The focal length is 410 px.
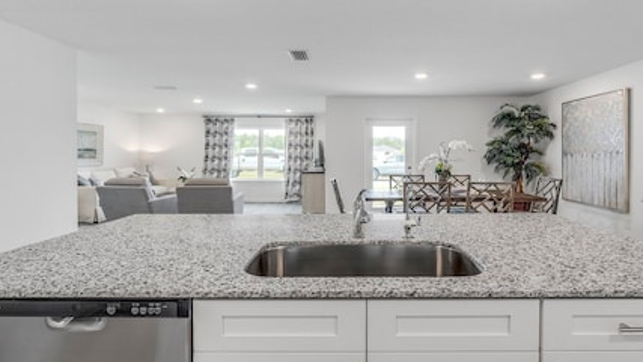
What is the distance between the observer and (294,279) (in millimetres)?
1261

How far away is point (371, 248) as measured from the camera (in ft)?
5.82

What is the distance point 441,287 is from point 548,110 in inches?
234

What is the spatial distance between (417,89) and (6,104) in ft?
16.1

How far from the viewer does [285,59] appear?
4.27 m

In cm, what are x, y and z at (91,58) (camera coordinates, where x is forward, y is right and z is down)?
(443, -241, -130)

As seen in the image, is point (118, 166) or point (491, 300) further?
point (118, 166)

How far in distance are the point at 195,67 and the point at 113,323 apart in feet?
13.3

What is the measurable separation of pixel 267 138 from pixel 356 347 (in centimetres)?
936

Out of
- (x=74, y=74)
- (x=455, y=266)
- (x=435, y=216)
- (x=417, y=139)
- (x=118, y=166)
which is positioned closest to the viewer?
(x=455, y=266)

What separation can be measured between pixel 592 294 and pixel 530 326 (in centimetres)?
19

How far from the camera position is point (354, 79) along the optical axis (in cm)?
531

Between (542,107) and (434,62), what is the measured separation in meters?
2.94

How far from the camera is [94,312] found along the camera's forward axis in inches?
47.1

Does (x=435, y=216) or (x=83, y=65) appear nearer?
(x=435, y=216)

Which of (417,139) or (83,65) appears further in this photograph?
(417,139)

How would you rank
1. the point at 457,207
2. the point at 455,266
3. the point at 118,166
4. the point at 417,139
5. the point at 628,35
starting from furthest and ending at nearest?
1. the point at 118,166
2. the point at 417,139
3. the point at 457,207
4. the point at 628,35
5. the point at 455,266

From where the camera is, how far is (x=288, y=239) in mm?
1813

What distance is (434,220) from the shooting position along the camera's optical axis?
221cm

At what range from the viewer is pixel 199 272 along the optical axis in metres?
1.34

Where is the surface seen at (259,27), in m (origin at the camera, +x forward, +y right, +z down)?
(3.22, -0.48, -1.21)

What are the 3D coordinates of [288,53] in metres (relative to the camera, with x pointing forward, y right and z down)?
(4.02, -0.31, -1.26)

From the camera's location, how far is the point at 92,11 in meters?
2.95
